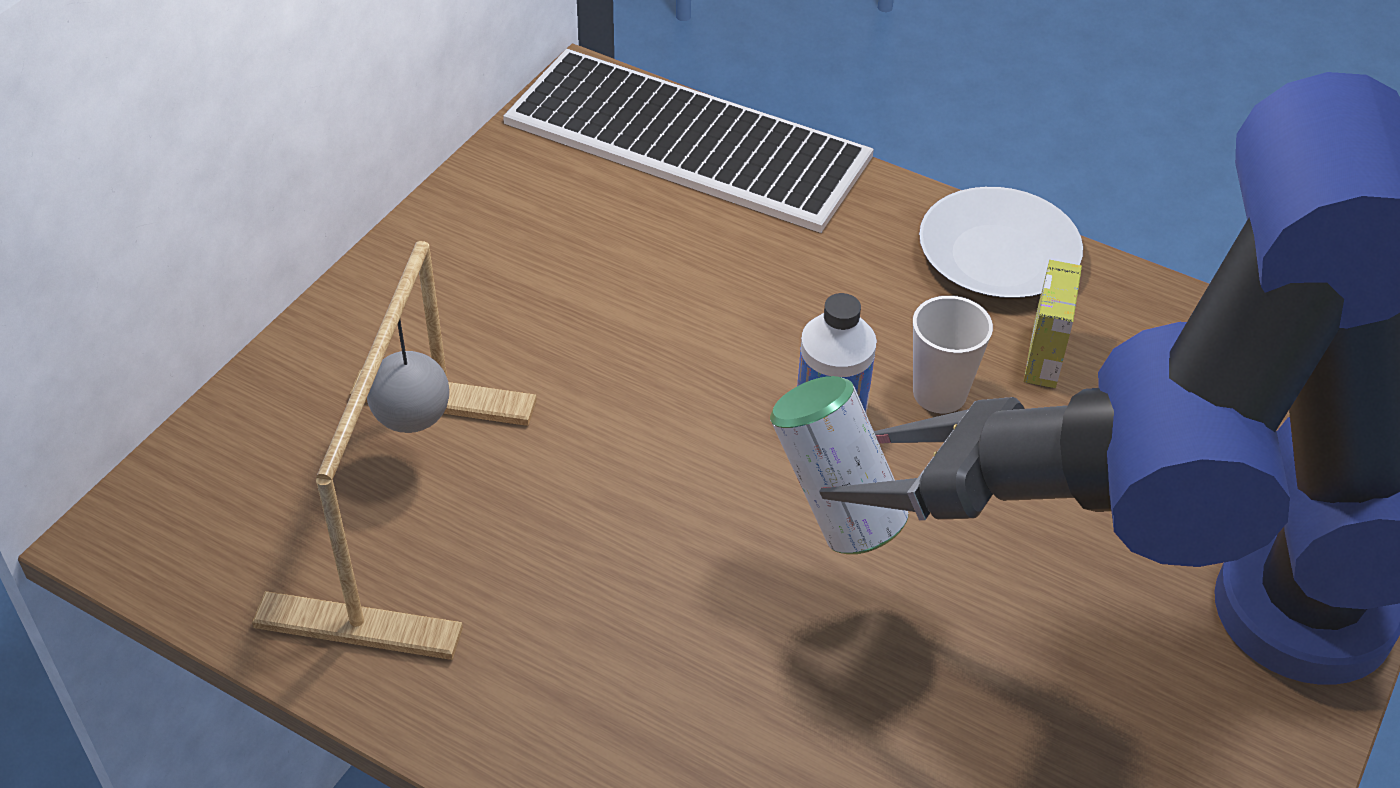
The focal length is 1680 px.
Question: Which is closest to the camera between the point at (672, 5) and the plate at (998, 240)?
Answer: The plate at (998, 240) is closer.

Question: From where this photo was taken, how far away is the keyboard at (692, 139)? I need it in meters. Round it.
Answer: 1.7 metres, roughly.

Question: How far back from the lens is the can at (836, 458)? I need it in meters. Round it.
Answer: Its depth is about 1.2 metres.

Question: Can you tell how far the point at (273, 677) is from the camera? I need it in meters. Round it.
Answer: Approximately 1.3 metres.

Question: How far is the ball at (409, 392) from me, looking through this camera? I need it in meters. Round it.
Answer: 1.3 metres from the camera.

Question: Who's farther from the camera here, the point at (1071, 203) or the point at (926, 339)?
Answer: The point at (1071, 203), I'd say.

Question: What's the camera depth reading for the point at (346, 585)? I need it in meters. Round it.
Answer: About 1.3 metres.

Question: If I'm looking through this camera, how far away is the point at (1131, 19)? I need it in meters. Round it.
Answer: The point at (1131, 19) sits about 3.1 metres away.

